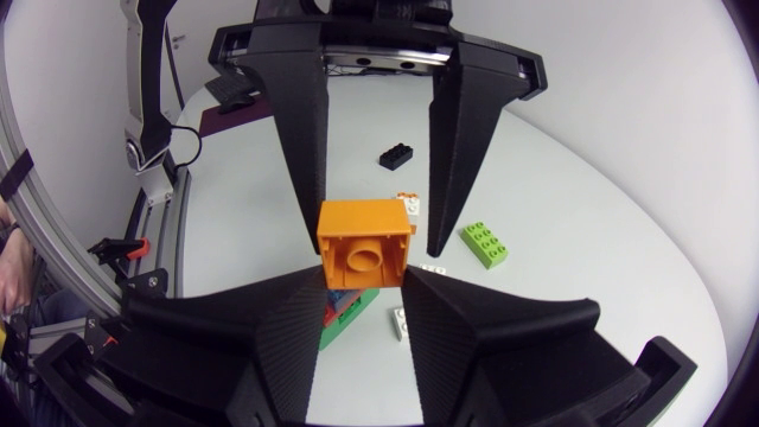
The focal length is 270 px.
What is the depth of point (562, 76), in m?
0.52
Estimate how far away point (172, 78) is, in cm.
204.5
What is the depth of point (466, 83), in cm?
8.8
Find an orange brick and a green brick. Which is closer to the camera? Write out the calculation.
Orange brick: pixel (364, 242), depth ≈ 10.0 cm
Green brick: pixel (486, 242), depth ≈ 32.0 cm
Comparison: 10.0 < 32.0
Answer: orange brick
